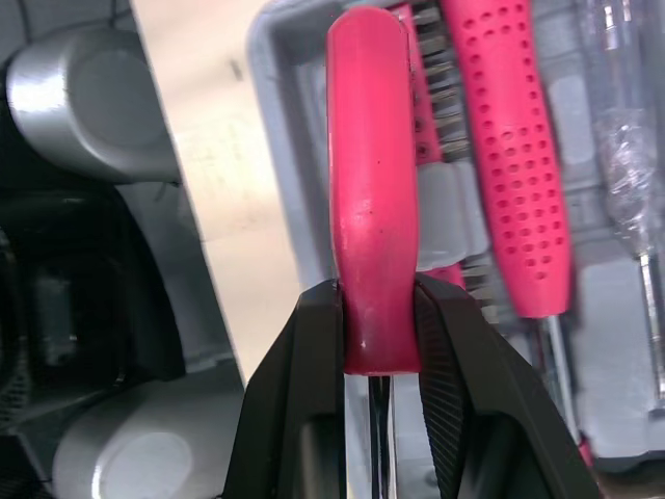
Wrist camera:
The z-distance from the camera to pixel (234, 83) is 152mm.
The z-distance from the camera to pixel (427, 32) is 124mm.
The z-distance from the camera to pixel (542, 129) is 116mm.
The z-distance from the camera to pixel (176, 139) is 162mm.
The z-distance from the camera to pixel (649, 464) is 125mm.
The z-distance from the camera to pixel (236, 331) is 168mm.
